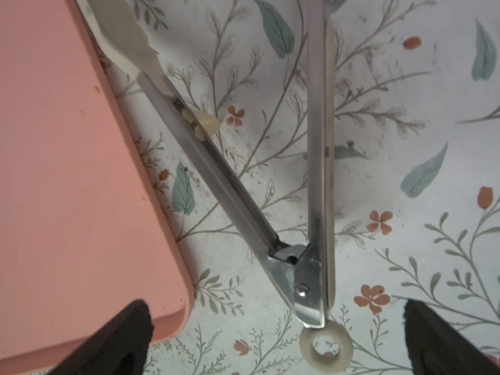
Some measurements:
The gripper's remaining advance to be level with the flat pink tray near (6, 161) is 11.7 centimetres.
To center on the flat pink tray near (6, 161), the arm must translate left.
